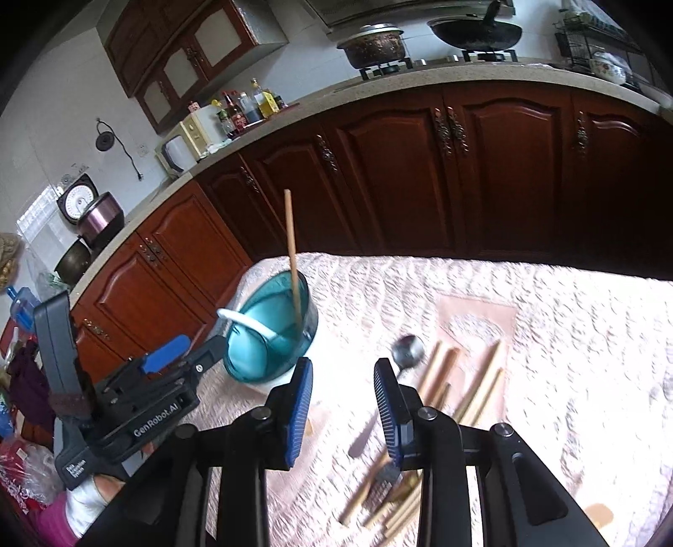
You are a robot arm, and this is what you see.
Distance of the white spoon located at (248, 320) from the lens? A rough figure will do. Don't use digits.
Two hundred eighty-six millimetres

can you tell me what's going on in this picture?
black gripper jaws reach over a table with a pale textured cloth, where a teal container and some utensils sit, in a kitchen with dark wood cabinets.

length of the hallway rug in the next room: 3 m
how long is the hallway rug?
3 m

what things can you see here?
a teal container, a white spoon, wooden sticks, metal utensils, a pale tablecloth, black grippers, wooden cabinets, pots, a wok, bottles and a kitchen scale.

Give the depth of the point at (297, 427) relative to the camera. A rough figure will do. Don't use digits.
Seventy-eight millimetres

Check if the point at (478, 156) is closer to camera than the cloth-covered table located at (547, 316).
No

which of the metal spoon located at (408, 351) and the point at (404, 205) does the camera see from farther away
The point at (404, 205)

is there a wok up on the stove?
yes, a black one

